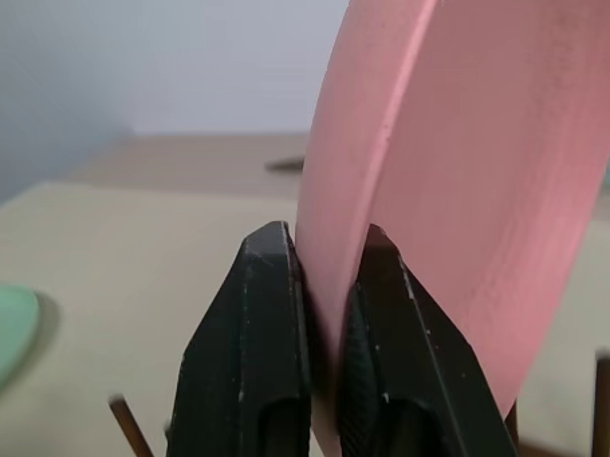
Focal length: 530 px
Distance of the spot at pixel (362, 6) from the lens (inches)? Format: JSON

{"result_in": 2.8}

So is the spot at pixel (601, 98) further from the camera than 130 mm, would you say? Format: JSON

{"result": true}

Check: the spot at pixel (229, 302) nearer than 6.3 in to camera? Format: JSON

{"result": true}

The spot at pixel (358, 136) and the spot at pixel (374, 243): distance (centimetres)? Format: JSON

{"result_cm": 1.8}

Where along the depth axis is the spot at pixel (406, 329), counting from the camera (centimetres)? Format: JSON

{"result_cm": 6.6}

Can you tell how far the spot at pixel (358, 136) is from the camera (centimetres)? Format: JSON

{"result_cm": 6.6}

